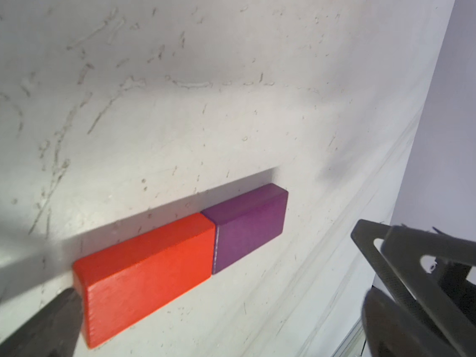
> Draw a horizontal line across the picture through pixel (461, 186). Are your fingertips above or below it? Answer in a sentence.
The fingertips appear below pixel (461, 186) in the picture.
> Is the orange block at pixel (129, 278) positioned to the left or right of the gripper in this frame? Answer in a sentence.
For the orange block at pixel (129, 278), it's left.
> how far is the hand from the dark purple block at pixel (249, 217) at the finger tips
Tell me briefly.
Around 6.0 centimetres, I'd say.
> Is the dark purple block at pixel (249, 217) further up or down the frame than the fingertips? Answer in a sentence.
In the frame, the dark purple block at pixel (249, 217) appears further up.
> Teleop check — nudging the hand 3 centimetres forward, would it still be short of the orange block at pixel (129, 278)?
No
